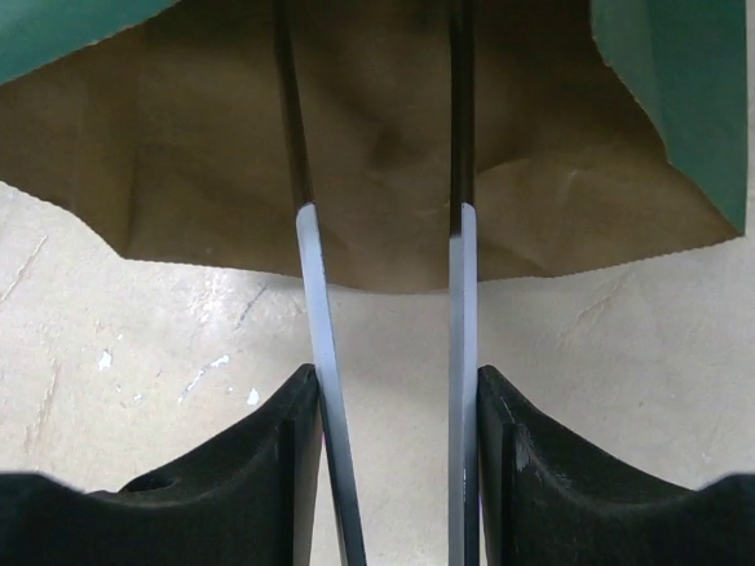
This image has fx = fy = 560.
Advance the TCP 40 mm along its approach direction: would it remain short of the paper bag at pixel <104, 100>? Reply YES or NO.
YES
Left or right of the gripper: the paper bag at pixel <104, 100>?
Left, that's it.
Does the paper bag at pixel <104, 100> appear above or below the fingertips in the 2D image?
The paper bag at pixel <104, 100> appears above the fingertips in the 2D image.
